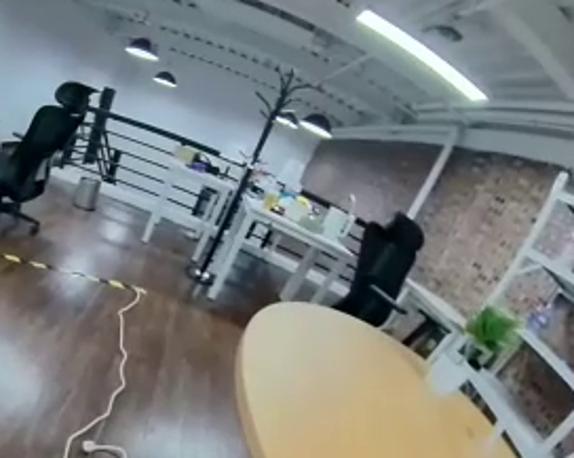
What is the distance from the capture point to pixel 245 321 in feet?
7.475

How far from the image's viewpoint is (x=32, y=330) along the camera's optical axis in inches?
40.43

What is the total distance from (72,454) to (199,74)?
6539mm

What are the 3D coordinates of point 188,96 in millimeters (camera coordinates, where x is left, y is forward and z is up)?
(1714, 6030, 2657)

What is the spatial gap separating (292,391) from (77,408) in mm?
913

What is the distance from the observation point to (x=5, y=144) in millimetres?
3219

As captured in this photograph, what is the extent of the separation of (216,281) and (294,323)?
162.6cm

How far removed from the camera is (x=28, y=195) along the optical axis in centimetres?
158.1

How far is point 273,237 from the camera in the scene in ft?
13.705

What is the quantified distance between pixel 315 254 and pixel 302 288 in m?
0.926

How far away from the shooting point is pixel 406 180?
503.7 centimetres

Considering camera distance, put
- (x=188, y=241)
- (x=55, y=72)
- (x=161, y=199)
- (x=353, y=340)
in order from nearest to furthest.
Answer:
(x=353, y=340), (x=161, y=199), (x=188, y=241), (x=55, y=72)

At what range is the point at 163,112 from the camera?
6.003 meters

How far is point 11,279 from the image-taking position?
1223 millimetres

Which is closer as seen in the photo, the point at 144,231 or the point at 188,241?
the point at 144,231

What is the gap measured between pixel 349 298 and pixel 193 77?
18.467 feet

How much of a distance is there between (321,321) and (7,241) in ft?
6.504

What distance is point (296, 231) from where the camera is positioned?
2281mm

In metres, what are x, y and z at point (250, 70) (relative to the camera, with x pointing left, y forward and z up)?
(0.533, 6.240, 3.076)

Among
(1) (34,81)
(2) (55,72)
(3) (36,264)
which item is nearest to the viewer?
(3) (36,264)

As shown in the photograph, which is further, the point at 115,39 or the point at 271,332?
the point at 115,39

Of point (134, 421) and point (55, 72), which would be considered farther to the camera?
point (55, 72)

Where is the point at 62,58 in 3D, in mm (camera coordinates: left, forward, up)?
(3234, 4138, 3036)
